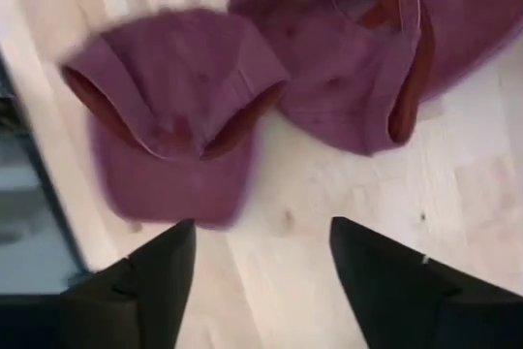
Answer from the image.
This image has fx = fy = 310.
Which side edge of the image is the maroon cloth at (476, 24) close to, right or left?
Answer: right
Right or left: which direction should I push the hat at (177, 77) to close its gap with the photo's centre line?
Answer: right
